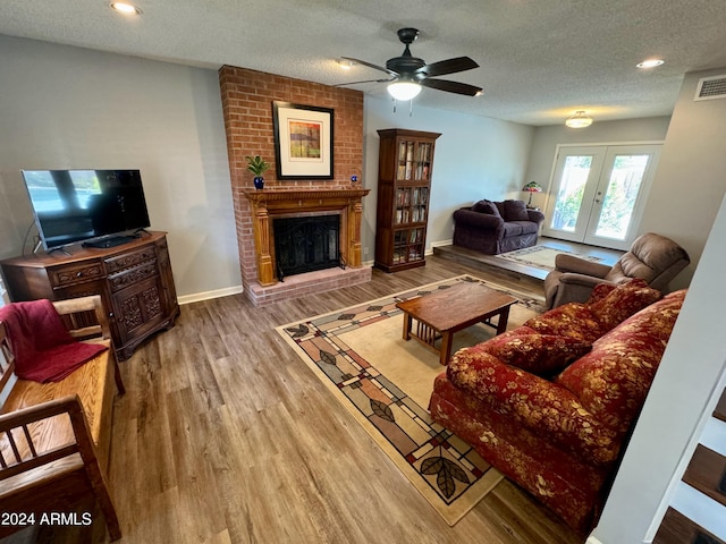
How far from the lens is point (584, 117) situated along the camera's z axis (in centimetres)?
493

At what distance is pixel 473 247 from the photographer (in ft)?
19.0

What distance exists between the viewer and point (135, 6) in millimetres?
1877

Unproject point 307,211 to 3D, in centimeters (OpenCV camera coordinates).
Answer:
(-68, -75, 380)

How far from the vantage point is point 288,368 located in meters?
2.50

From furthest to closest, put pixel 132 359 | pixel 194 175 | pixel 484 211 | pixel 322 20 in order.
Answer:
pixel 484 211 → pixel 194 175 → pixel 132 359 → pixel 322 20

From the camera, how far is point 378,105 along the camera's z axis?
448 centimetres

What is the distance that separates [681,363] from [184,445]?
2338 mm

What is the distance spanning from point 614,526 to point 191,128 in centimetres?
423

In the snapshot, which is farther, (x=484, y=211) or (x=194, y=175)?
(x=484, y=211)

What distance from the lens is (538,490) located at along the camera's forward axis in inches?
56.9

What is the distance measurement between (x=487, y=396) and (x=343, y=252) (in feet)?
10.1

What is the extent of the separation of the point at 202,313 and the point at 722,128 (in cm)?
528

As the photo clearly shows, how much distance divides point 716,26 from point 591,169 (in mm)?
5031

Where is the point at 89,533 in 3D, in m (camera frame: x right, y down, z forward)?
(-1.22, 1.16, 1.36)

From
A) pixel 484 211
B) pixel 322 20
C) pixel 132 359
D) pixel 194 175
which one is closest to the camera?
pixel 322 20

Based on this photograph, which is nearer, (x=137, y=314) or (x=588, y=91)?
(x=137, y=314)

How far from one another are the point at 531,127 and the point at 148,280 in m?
7.78

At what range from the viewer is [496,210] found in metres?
5.76

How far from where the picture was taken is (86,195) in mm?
2439

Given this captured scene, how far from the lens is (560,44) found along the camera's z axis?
91.5 inches

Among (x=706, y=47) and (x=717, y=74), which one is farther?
(x=717, y=74)

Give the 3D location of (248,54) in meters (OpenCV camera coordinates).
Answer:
(-1.01, -1.92, 2.71)
